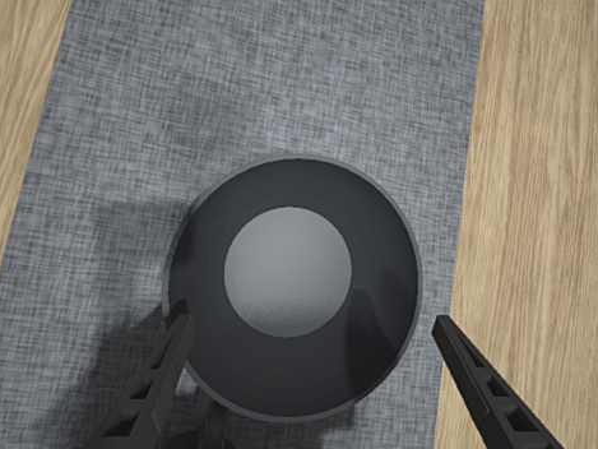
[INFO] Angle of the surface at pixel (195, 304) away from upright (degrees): 30
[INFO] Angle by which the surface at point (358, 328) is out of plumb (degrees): 34
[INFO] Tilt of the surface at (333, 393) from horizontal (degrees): 74
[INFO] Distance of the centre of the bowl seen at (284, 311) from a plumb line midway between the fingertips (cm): 1.1
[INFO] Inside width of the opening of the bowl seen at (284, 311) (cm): 12.5
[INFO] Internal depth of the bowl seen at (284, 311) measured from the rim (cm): 4.2
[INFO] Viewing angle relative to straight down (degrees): 10
